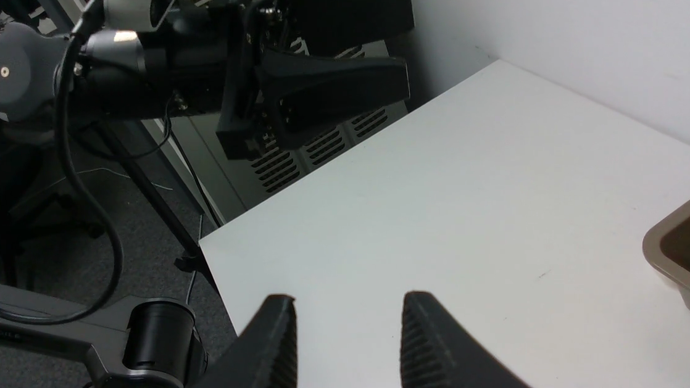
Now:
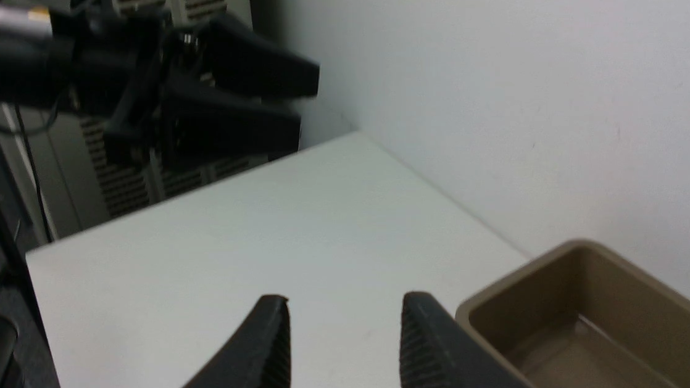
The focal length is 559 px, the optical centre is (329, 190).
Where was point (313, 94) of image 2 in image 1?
[411, 27]
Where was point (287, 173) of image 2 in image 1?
[427, 120]
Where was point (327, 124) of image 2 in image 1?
[464, 60]
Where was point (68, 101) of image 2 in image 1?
moved
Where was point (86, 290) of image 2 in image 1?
[253, 268]
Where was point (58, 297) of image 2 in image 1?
[231, 276]
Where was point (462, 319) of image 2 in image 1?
[651, 248]
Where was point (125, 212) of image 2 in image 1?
[280, 187]
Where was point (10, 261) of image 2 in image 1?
[187, 248]
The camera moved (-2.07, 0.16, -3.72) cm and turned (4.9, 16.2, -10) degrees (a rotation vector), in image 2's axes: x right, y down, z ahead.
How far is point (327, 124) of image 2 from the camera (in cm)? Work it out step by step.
Match in image 1: (464, 60)
Lens distortion: small
Corrected for the turn = (464, 60) rotated by (-4.9, -16.2, 10) degrees = (319, 124)
Parallax in x = 319 - 327 = -8 px, too small to triangulate
Depth by eye ≈ 120.1 cm
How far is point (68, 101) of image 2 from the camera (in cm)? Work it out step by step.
Match in image 1: it moved, so can't triangulate
Depth by eye ≈ 32.6 cm
